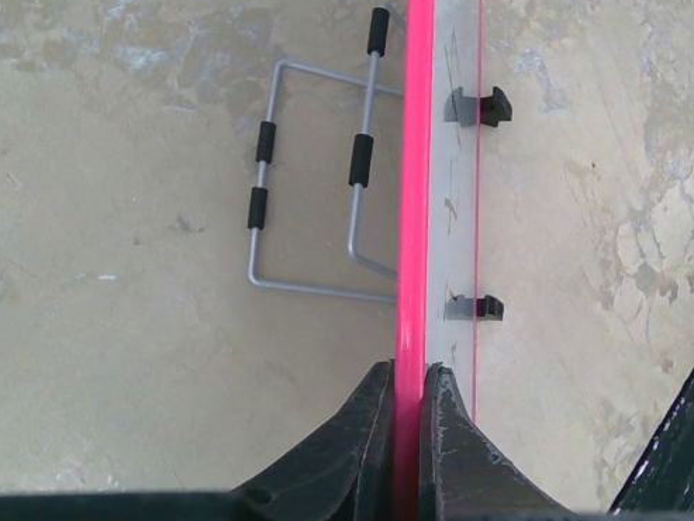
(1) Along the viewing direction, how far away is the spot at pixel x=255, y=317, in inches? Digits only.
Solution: 15.6
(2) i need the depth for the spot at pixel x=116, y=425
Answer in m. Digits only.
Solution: 0.368
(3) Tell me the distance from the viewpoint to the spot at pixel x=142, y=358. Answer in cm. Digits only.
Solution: 37.7
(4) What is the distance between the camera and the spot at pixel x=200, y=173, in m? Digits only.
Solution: 0.401
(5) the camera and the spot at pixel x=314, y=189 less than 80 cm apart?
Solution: Yes.
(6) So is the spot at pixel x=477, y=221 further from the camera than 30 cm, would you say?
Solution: Yes.
